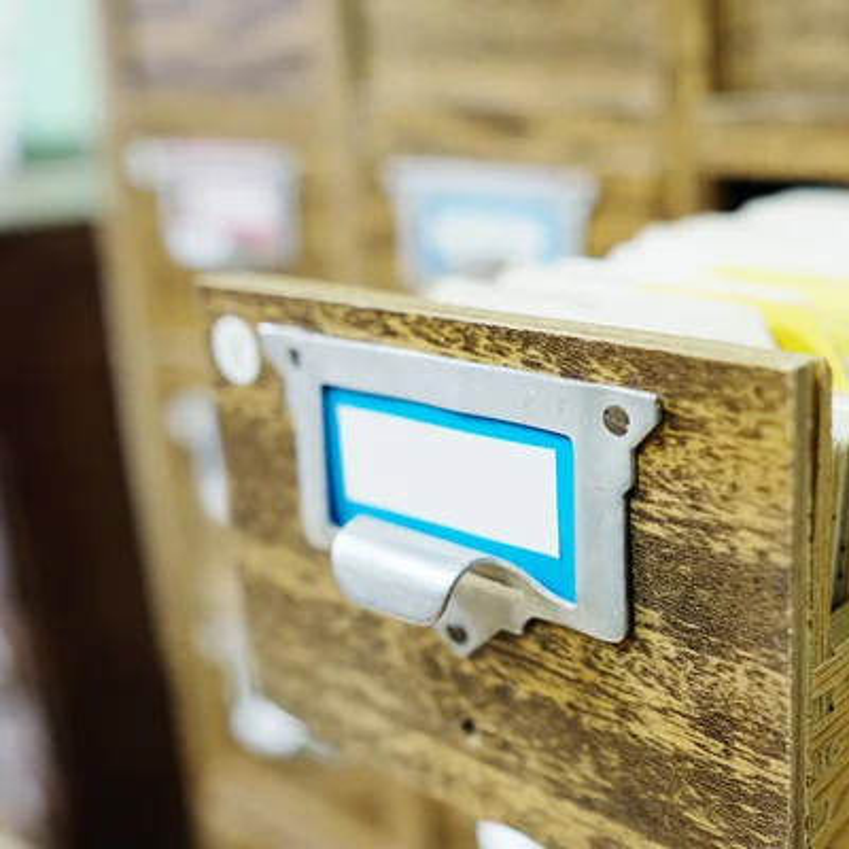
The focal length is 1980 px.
est. distance the white paper card at (451, 478) to pixel (510, 588) ... 0.03 meters
the white paper card at (451, 478) depth value ... 0.43 meters
estimated 3D distance, pixel (535, 395) to pixel (650, 544) ... 0.04 meters
sensor-to-pixel (650, 544) distance ... 0.41 meters
sensor-to-pixel (535, 395) distance ... 0.41 meters
